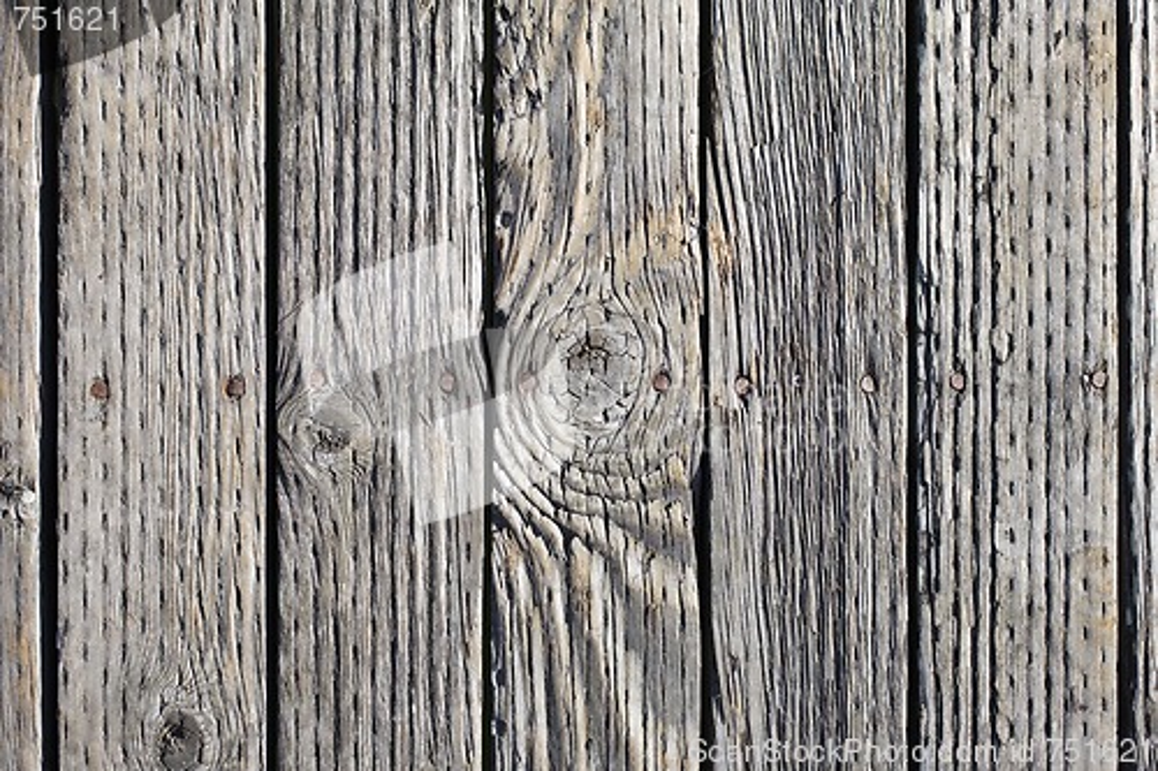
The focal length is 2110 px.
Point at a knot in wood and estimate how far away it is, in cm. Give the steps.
Location: (596, 371)
Edge pixels: (596, 316), (596, 434)
Size in pixels = 434 - 316 = 118 px
Actual size ~ 8.0 cm
Depth = focal length * actual size / size in pixels = 2110 * 8.0 / 118 = 143.1 cm
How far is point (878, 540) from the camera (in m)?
1.439
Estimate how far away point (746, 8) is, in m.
1.434
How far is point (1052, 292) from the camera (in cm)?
144.2
